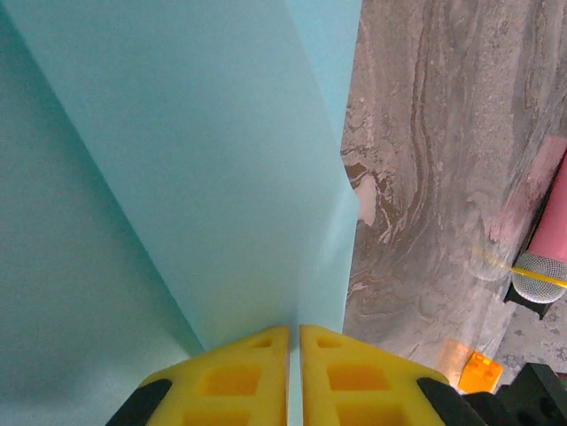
1. Say whether the teal sheet at pixel (195, 160) is located less than 0.03 m from the camera that shot this. Format: JSON
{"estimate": false}
2. Does the spot at (547, 349) or the spot at (279, 255) sit farther from the camera? Format: JSON
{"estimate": "spot at (547, 349)"}
3. From where this photo was taken, how far away is the spot at (477, 85)? (Unit: meters) No need to be exact. Format: JSON
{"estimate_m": 0.15}
4. Which is farther out, the spot at (357, 193) or the spot at (120, 55)? Format: JSON
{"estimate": "spot at (357, 193)"}
5. what is distance between the spot at (278, 268) and the teal sheet at pixel (195, 160)
(Unit: meters) No need to be exact. Format: JSON
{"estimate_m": 0.04}
6. So how far is the spot at (279, 255) from the spot at (357, 193)? (Unit: meters) No need to be exact. Format: JSON
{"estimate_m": 0.03}
